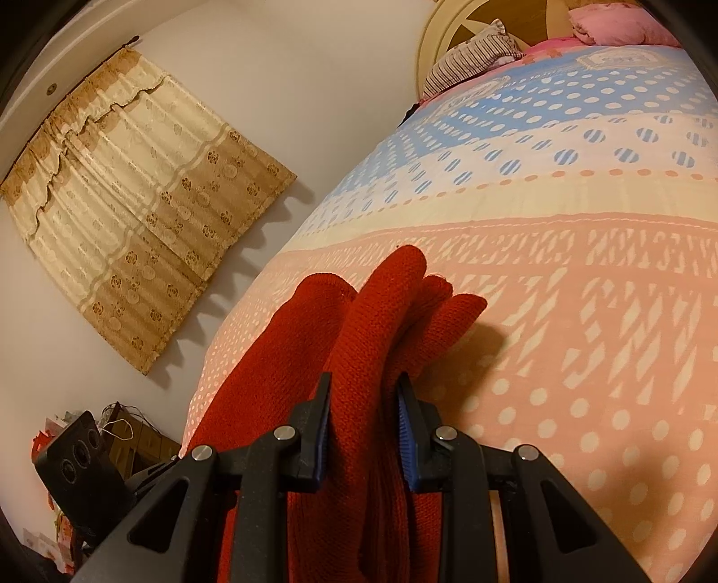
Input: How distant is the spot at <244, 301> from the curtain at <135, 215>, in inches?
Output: The spot at <244, 301> lies at a distance from the curtain at <135, 215> of about 43.5 in.
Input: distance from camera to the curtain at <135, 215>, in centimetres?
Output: The curtain at <135, 215> is at a depth of 108.1 cm.
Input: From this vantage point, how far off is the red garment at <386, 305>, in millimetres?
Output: Relative to the camera, the red garment at <386, 305> sits at a depth of 111 mm.
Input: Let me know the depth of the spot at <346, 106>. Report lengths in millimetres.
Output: The spot at <346, 106> lies at roughly 1707 mm from the camera.
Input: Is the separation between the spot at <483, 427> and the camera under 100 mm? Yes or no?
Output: no
